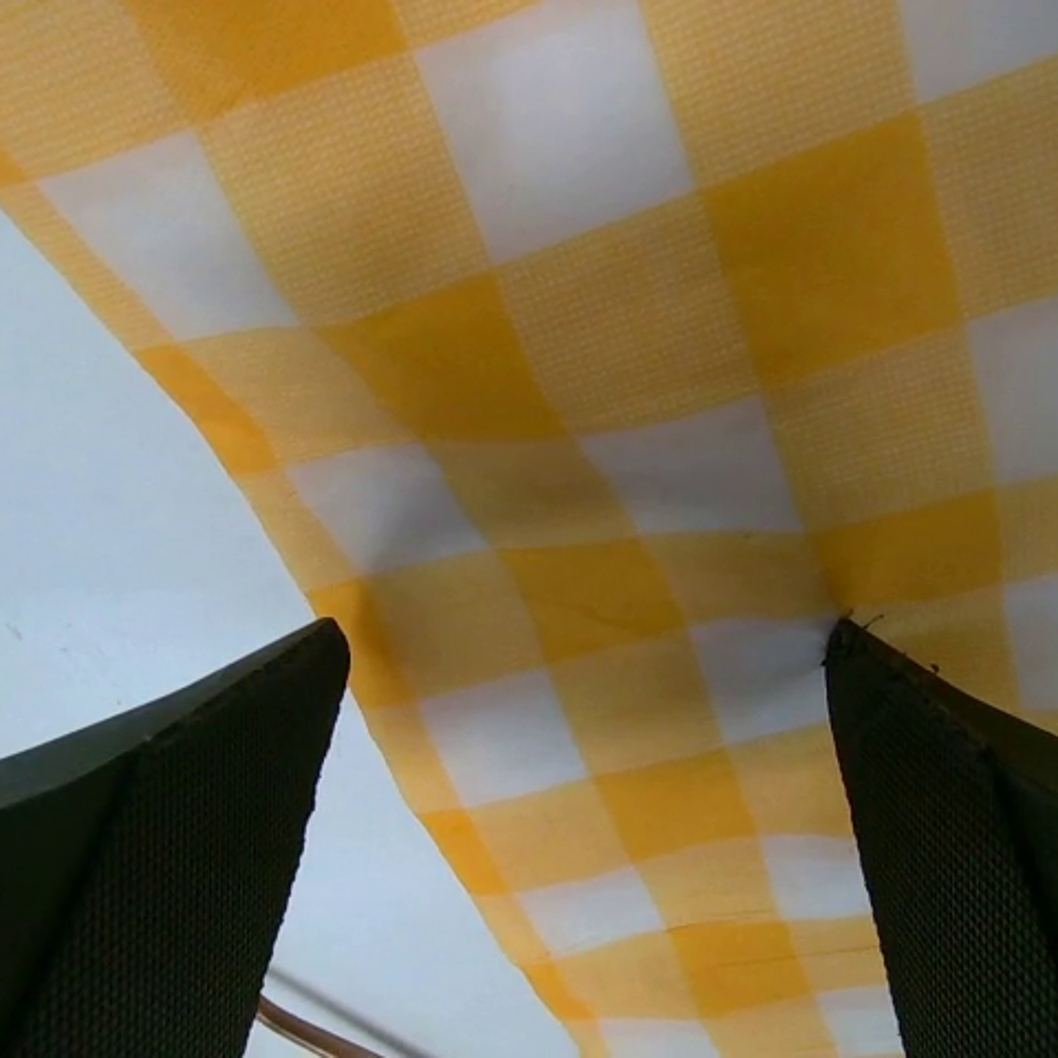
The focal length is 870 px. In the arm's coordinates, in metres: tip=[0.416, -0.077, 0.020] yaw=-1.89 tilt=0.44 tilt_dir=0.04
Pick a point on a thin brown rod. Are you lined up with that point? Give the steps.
Thin brown rod: at (298, 1023)
Spot straight below the gripper: (580, 632)
Offset right in the picture ≈ -0.087 m
Offset up in the picture ≈ -0.152 m
Picture right, in the arm's axes = (cos(yaw), sin(yaw)) = (cos(-1.89), sin(-1.89)) = (-0.314, -0.949)
Picture up, in the arm's axes = (-sin(yaw), cos(yaw)) = (0.949, -0.314)
Move = offset right × picture right + offset up × picture up = -0.087 × (-0.314, -0.949) + (-0.152) × (0.949, -0.314) = (-0.117, 0.130) m
New position = tip + move = (0.416, -0.077) + (-0.117, 0.130) = (0.299, 0.053) m
Length of the move = √((-0.117)² + 0.130²) = 0.175 m
Lined up (within 0.02 m)? 0.175 ≥ 0.02, so no
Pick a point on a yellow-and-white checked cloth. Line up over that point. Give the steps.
Yellow-and-white checked cloth: at (792, 331)
Spot straight below the gripper: (580, 632)
Offset right in the picture ≈ 0.030 m
Offset up in the picture ≈ 0.054 m
Picture right, in the arm's axes = (cos(yaw), sin(yaw)) = (cos(-1.89), sin(-1.89)) = (-0.314, -0.949)
Picture up, in the arm's axes = (-sin(yaw), cos(yaw)) = (0.949, -0.314)
Move = offset right × picture right + offset up × picture up = 0.030 × (-0.314, -0.949) + 0.054 × (0.949, -0.314) = (0.042, -0.045) m
New position = tip + move = (0.416, -0.077) + (0.042, -0.045) = (0.458, -0.122) m
Length of the move = √(0.042² + (-0.045)²) = 0.062 m
Lined up before moving (within 0.02 m)? 0.062 ≥ 0.02, so no
